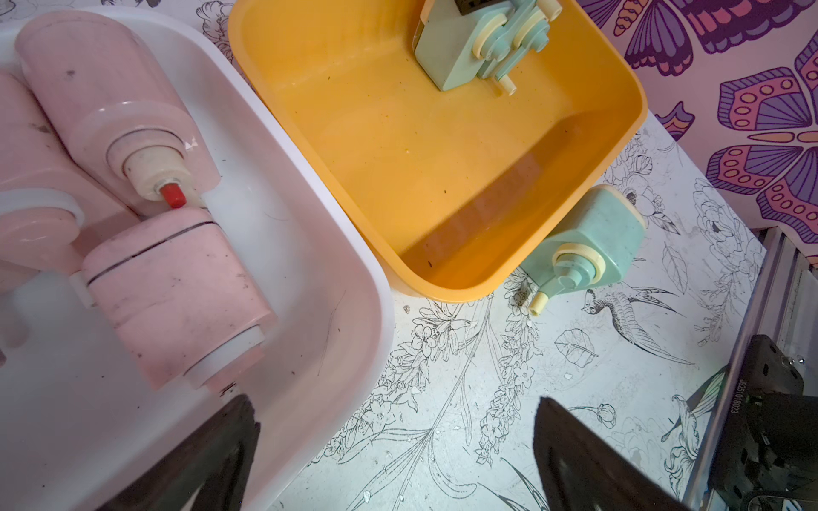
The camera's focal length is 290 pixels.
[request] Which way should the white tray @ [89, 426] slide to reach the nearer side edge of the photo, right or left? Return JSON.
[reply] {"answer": "left"}
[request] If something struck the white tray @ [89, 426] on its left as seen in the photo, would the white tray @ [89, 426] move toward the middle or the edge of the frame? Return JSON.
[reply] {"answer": "the middle"}
